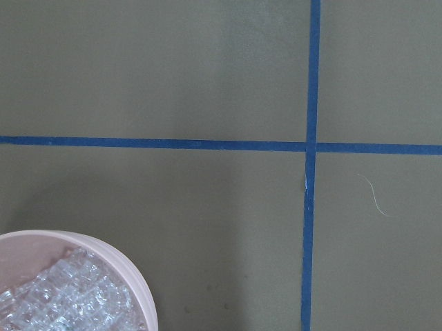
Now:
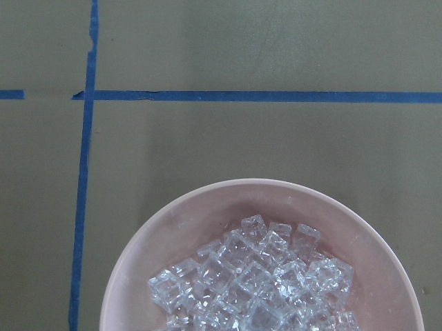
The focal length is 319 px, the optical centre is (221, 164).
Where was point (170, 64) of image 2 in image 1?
[27, 113]
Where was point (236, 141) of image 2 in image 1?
[80, 180]
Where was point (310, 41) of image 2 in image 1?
[141, 94]
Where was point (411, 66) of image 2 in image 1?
[223, 117]
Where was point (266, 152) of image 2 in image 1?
[104, 190]
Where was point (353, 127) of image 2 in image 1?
[174, 169]
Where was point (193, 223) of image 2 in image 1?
[23, 255]
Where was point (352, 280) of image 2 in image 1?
hidden
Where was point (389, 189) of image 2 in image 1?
[202, 222]
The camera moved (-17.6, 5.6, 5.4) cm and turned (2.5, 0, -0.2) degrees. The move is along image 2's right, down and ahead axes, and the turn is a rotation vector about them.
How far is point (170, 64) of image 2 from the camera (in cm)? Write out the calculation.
In image 1: (27, 113)
Lens distortion: small
Corrected for the turn = (27, 113) rotated by (-2.5, 0, 0.2) degrees = (28, 127)
Parallax in x = 28 - 170 = -142 px
Pixels from centre = 28 - 221 = -193 px
Depth = (focal length * move right - pixels from centre * move ahead) / parallax = (319 * (-17.6) - (-193) * 5.4) / (-142) = (-5614.4 - (-1042.2)) / (-142) = -4572.2 / (-142) = 32.2 cm
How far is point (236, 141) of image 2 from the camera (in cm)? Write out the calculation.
In image 1: (80, 180)
Lens distortion: small
Corrected for the turn = (80, 180) rotated by (-2.5, 0, 0.2) degrees = (79, 193)
Parallax in x = 79 - 236 = -157 px
Pixels from centre = 79 - 221 = -142 px
Depth = (focal length * move right - pixels from centre * move ahead) / parallax = (319 * (-17.6) - (-142) * 5.4) / (-157) = (-5614.4 - (-766.8)) / (-157) = -4847.6 / (-157) = 30.9 cm
